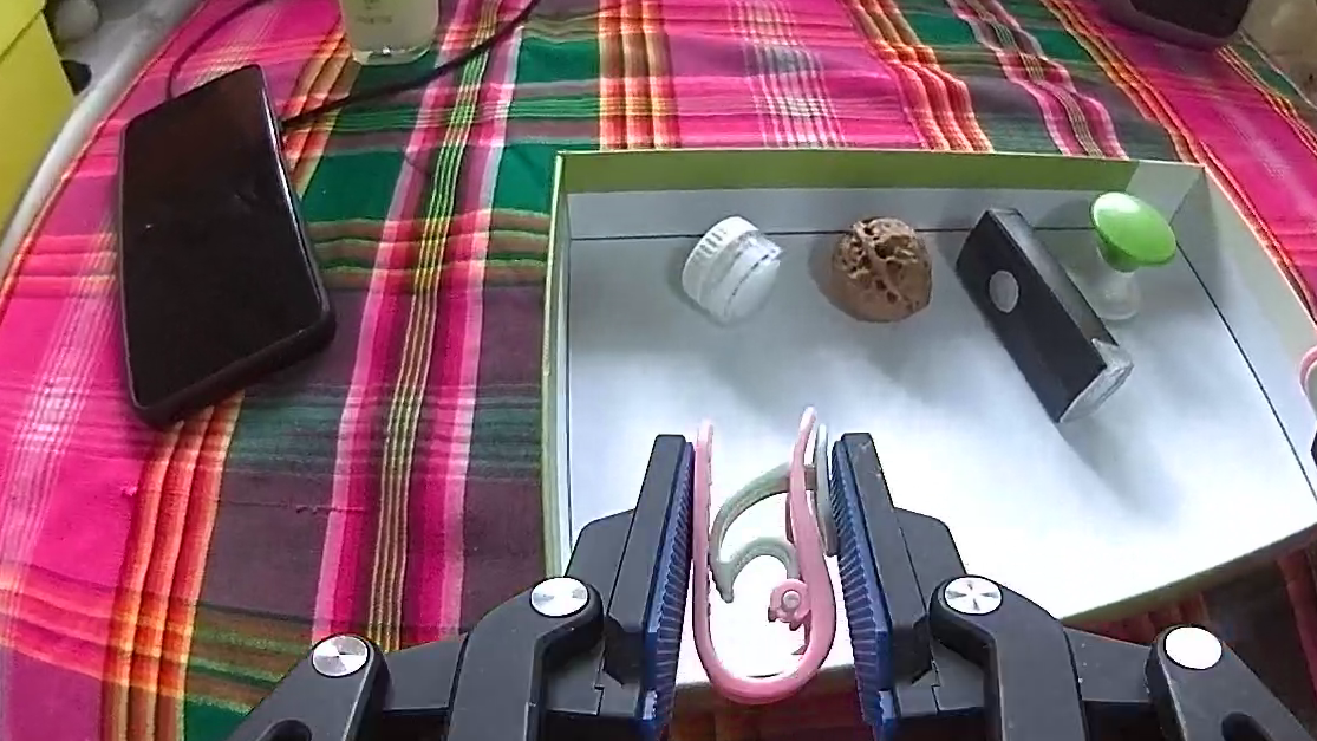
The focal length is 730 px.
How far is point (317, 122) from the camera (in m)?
0.254
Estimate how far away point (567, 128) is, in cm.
26.5
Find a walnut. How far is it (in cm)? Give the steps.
Position in the image: (881, 265)
Edges: (881, 218), (881, 322)
Size in pixels = 322 − 218 = 104 px
Real size ≈ 3.0 cm
Distance from the camera = focal length × real size / size in pixels = 730 × 3.0 / 104 = 21.1 cm
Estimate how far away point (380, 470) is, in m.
0.166
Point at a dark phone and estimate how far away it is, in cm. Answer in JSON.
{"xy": [219, 275], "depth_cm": 18.6}
